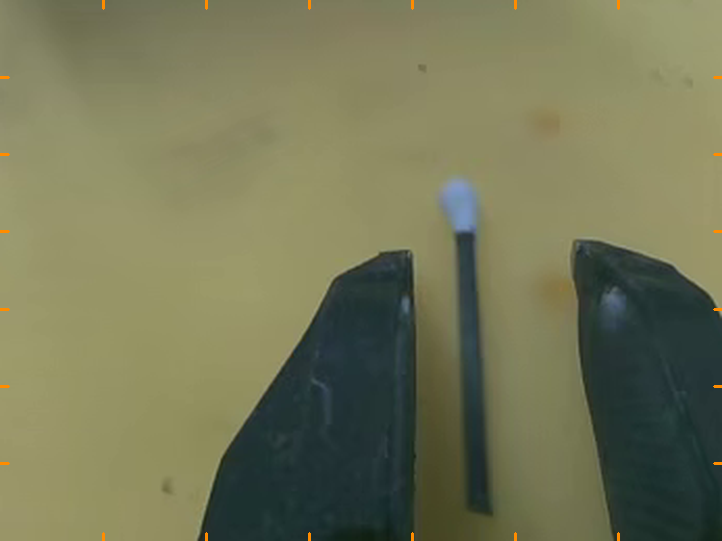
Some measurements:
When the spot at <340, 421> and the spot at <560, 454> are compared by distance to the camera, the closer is the spot at <340, 421>.
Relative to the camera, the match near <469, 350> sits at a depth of 103 mm.
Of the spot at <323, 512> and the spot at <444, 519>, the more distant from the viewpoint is the spot at <444, 519>.
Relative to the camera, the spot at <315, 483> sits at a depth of 67 mm.
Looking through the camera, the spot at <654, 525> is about 72 mm away.
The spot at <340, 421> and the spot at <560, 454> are 36 mm apart.
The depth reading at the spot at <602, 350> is 85 mm.
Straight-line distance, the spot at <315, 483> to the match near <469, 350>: 40 mm.
